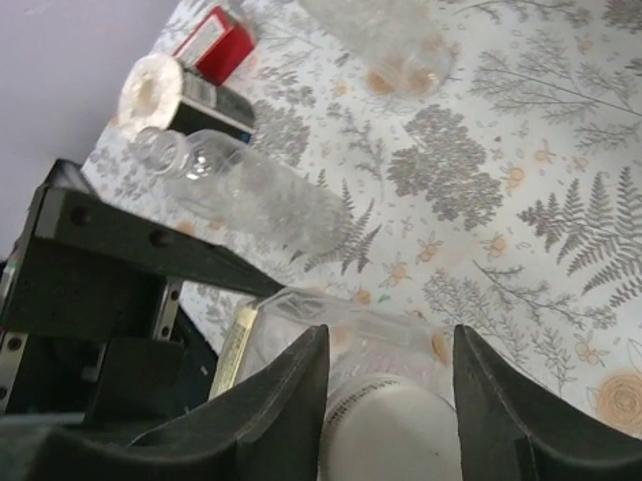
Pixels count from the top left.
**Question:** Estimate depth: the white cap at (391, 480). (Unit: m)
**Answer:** Seen from the camera, the white cap at (391, 480) lies at a depth of 0.128 metres.

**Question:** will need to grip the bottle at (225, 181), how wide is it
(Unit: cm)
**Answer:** A grasp on the bottle at (225, 181) requires a jaw opening of about 5.8 centimetres.

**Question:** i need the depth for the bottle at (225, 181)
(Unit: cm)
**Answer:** The bottle at (225, 181) has a depth from the camera of 38.0 centimetres.

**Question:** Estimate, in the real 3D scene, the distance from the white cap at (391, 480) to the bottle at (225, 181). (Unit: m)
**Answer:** The distance separating the white cap at (391, 480) and the bottle at (225, 181) is roughly 0.301 metres.

